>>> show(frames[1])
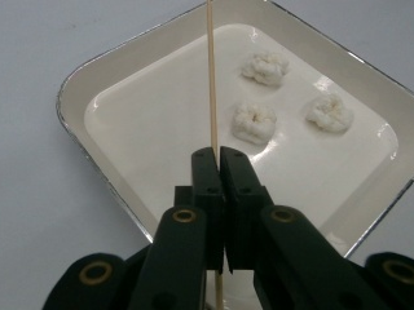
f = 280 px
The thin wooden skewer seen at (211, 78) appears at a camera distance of 0.17 m.
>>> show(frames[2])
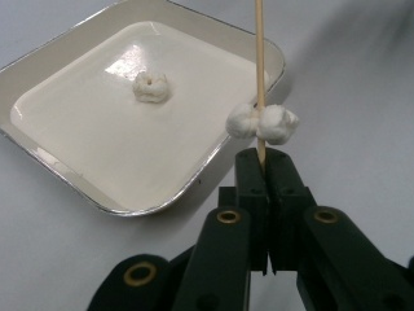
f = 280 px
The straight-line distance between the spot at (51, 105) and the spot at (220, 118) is 0.11 m.
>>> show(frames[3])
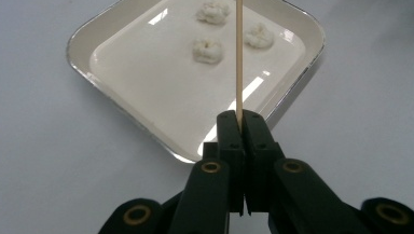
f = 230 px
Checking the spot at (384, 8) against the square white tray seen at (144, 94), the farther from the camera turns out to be the spot at (384, 8).
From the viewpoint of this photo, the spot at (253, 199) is 0.07 m away.
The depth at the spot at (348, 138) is 0.15 m.
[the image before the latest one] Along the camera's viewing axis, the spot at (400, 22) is 0.23 m out.
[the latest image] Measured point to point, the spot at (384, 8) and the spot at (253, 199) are 0.24 m apart.
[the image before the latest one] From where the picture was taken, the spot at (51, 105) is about 0.19 m away.
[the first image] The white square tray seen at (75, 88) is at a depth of 0.14 m.
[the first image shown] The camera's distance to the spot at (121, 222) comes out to 0.13 m.
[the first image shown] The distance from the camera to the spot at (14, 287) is 0.11 m.
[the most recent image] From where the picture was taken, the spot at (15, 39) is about 0.20 m away.
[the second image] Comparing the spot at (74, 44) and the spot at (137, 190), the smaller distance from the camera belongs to the spot at (137, 190).
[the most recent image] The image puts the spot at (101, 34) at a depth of 0.19 m.
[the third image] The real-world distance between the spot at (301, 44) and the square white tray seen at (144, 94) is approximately 0.13 m.
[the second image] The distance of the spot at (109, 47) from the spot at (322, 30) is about 0.17 m.
